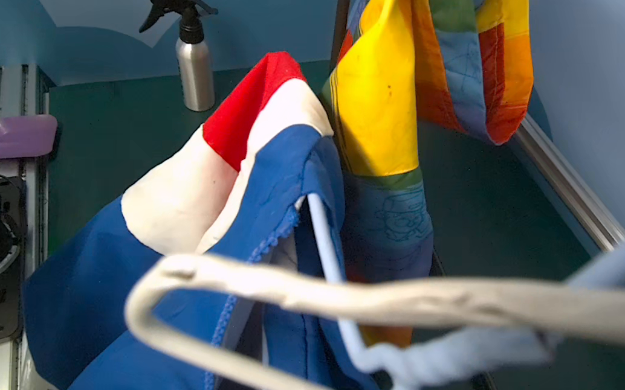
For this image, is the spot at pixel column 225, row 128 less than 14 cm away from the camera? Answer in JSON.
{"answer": false}
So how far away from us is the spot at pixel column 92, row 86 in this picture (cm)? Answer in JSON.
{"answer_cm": 69.8}
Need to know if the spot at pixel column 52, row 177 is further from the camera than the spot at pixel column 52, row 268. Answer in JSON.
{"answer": true}
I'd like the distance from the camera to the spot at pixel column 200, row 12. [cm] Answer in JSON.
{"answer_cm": 59.0}
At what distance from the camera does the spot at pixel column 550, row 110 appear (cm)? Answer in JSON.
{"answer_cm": 65.0}
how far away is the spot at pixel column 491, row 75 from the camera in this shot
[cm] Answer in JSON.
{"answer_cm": 31.2}
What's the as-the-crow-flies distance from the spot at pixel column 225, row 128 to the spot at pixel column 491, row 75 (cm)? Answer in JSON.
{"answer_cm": 21.0}
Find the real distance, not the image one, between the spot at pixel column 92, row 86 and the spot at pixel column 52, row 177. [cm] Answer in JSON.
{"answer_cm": 17.6}
